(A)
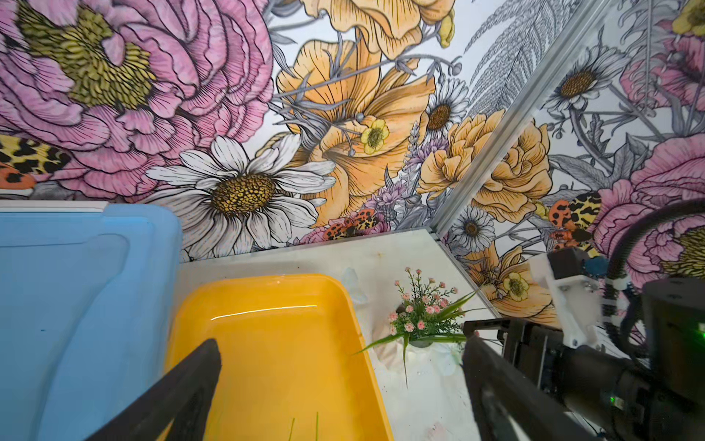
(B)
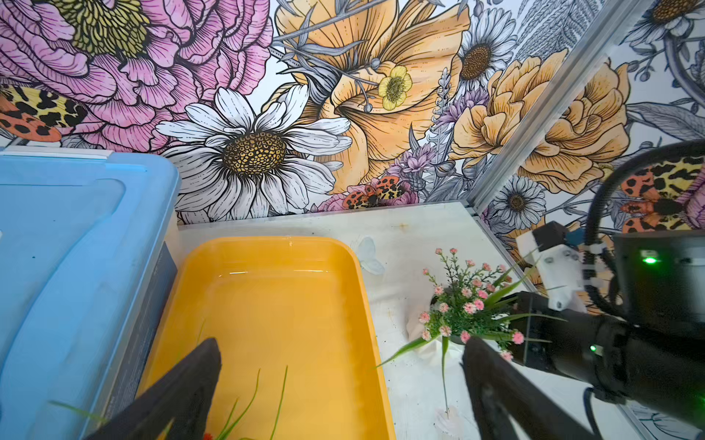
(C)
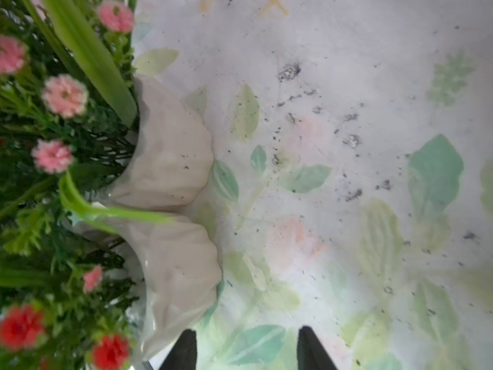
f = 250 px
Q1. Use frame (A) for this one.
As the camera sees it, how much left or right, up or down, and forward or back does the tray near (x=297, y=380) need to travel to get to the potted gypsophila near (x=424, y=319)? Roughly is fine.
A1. 19 centimeters right; 9 centimeters up; 1 centimeter back

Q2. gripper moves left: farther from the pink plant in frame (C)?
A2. Nope

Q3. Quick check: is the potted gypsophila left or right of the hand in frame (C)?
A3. Left

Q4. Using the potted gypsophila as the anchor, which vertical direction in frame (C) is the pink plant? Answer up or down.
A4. Down

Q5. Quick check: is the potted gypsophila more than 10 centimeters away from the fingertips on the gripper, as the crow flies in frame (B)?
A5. Yep

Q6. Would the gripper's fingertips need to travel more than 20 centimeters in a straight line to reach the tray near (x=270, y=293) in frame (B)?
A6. Yep

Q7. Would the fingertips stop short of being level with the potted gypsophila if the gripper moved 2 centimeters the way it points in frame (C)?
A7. Yep

